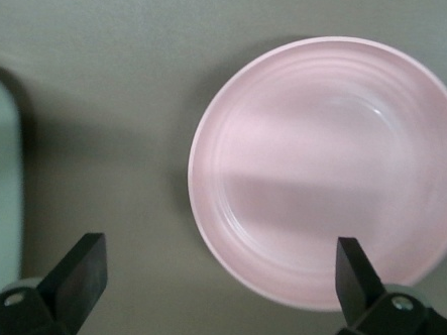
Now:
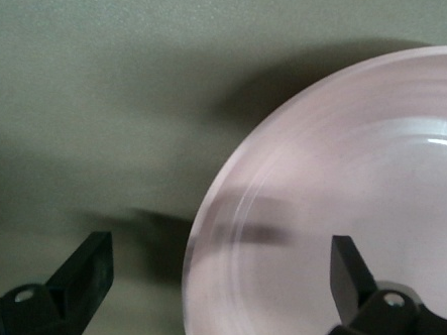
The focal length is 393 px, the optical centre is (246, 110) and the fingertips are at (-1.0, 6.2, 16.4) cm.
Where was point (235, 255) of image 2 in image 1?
[217, 192]
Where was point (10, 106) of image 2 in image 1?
[87, 84]
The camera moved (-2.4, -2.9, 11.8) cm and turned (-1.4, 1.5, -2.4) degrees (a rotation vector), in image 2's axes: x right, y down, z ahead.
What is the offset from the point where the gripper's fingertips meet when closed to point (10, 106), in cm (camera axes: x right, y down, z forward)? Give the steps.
In image 1: (87, 84)
Lens distortion: small
Without the rotation = (87, 84) rotated by (1.4, -1.5, 2.4) degrees = (76, 67)
Parallax in x = 76 - 10 = 66 px
Pixels from centre = 76 - 246 = -170 px
Depth = (focal length * move right - pixels from centre * move ahead) / parallax = (393 * (-2.4) - (-170) * 11.8) / 66 = (-943.2 - (-2006)) / 66 = 1062.8 / 66 = 16.1 cm
Right of the camera = (x - centre x) * depth / focal length = (10 - 246) * 16.1 / 393 = -9.7 cm
Down from the camera = (y - centre y) * depth / focal length = (106 - 110) * 16.1 / 393 = -0.2 cm
Offset = (right, down, depth) - fingertips = (-9.7, -0.2, 16.1) - (-1.0, 6.2, 16.4) = (-8.7, -6.4, -0.3) cm
If I closed now, would that point be between the fingertips? no
